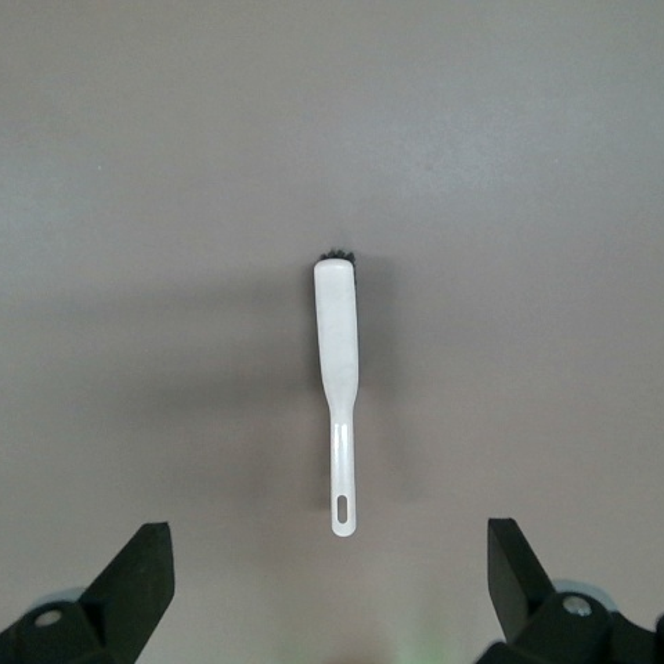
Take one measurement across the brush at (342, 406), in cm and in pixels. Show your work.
Actual span ≈ 28.5 cm
Endpoints: (333, 257), (350, 536)
Span in pixels = sqrt((350 - 333)^2 + (536 - 257)^2) = 280 px
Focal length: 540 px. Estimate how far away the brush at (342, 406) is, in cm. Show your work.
Distance from the camera = focal length * actual span / span in pixels = 540 * 28.5 / 280 = 55.0 cm
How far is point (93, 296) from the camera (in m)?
0.570
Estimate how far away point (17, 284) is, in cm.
56.9
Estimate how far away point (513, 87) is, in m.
0.514
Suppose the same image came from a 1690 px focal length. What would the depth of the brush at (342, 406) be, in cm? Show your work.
Distance from the camera = focal length * actual span / span in pixels = 1690 * 28.5 / 280 = 172.0 cm
